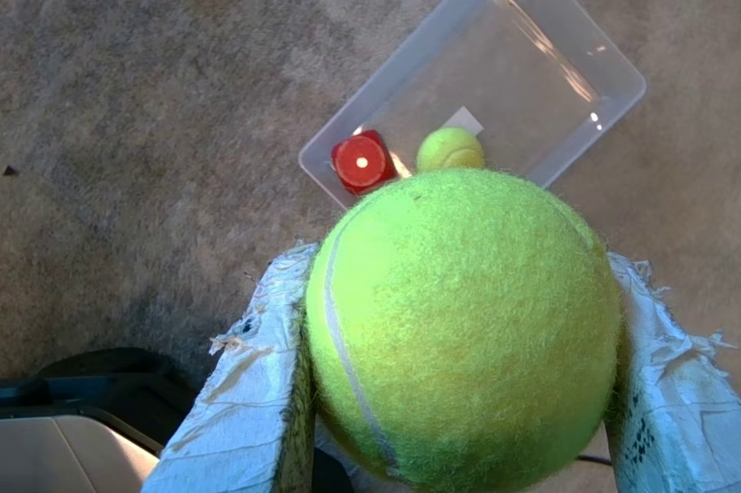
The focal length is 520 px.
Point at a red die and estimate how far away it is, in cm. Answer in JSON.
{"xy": [363, 166], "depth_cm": 48.7}
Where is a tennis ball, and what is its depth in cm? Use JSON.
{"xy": [450, 148], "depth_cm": 47.3}
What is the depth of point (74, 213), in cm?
55.6
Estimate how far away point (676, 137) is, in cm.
53.0
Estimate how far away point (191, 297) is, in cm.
57.1
